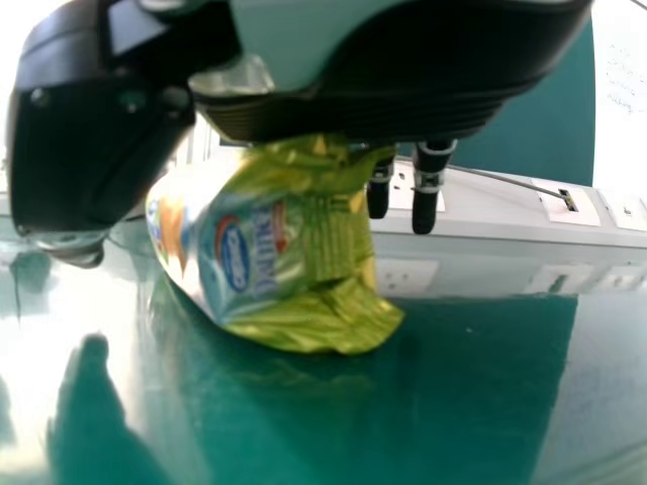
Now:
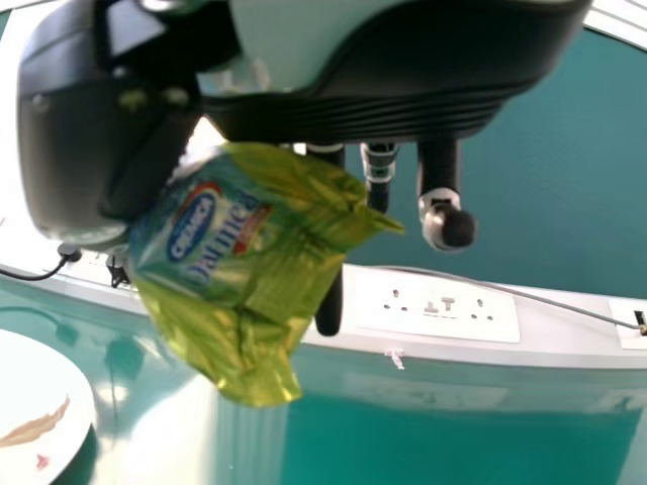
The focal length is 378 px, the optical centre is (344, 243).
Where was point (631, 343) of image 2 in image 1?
[558, 216]
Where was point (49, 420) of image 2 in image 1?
out of view
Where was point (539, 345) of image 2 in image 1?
[464, 214]
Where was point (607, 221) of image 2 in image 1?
[522, 107]
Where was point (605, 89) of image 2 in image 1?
out of view
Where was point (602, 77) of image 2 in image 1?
out of view
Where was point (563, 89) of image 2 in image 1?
out of view
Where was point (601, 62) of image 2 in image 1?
out of view
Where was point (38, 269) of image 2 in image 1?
out of view
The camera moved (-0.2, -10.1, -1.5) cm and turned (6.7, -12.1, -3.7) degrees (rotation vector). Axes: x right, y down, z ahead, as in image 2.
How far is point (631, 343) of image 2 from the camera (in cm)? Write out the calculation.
Match in image 1: (558, 216)
Lens distortion: too large to triangulate
Estimated depth ≈ 43.5 cm
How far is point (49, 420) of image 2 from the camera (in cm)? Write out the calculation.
Match in image 1: out of view, so can't triangulate
Estimated depth ≈ 16.7 cm
